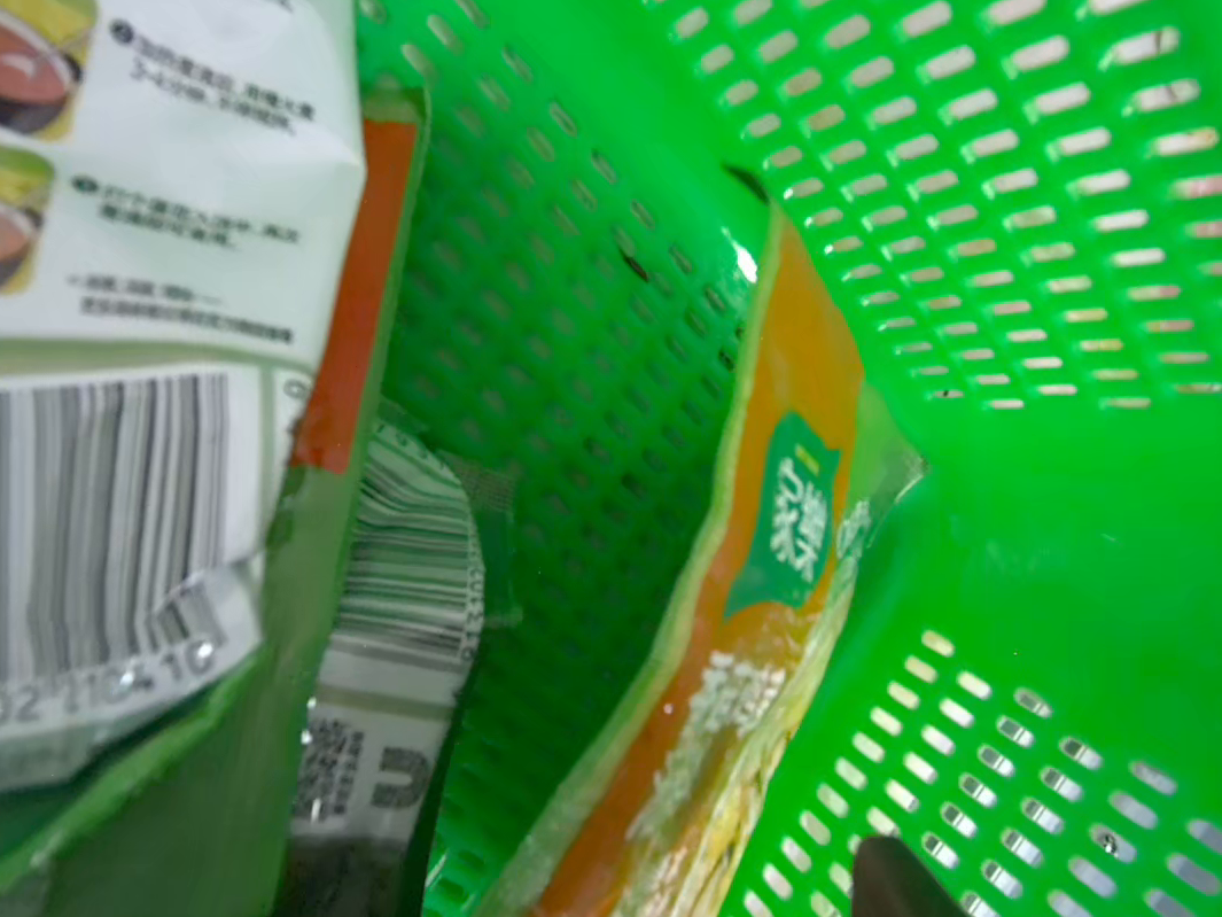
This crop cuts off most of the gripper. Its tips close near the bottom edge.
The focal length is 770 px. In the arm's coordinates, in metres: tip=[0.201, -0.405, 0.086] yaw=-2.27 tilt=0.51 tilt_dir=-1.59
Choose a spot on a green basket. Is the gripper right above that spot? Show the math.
Green basket: pixel (1196, 492)
Spot straight below the gripper: (613, 883)
Gap right in the image ≈ 0.123 m
Gap up in the image ≈ 0.033 m
Image right, in the arm's axes = (cos(yaw), sin(yaw)) = (cos(-2.27), sin(-2.27)) = (-0.644, -0.765)
Image up, in the arm's axes = (-sin(yaw), cos(yaw)) = (0.765, -0.644)
Move = gap right * image right + gap up * image up = 0.123 * (-0.644, -0.765) + 0.033 * (0.765, -0.644) = (-0.054, -0.115) m
Goal = tip + move = (0.201, -0.405) + (-0.054, -0.115) = (0.147, -0.520) m
Distance to move = sqrt((-0.054)^2 + (-0.115)^2) = 0.127 m
Lined up (within 0.02 m)? 0.127 >= 0.02, so no
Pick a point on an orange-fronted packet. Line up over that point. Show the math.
Orange-fronted packet: pixel (730, 683)
Spot straight below the gripper: (613, 883)
Gap right in the image ≈ 0.012 m
Gap up in the image ≈ 0.025 m
Image right, in the arm's axes = (cos(yaw), sin(yaw)) = (cos(-2.27), sin(-2.27)) = (-0.644, -0.765)
Image up, in the arm's axes = (-sin(yaw), cos(yaw)) = (0.765, -0.644)
Move = gap right * image right + gap up * image up = 0.012 * (-0.644, -0.765) + 0.025 * (0.765, -0.644) = (0.011, -0.025) m
Goal = tip + move = (0.201, -0.405) + (0.011, -0.025) = (0.212, -0.430) m
Distance to move = sqrt(0.011^2 + (-0.025)^2) = 0.027 m
Lined up before moving (within 0.02 m)? 0.027 >= 0.02, so no
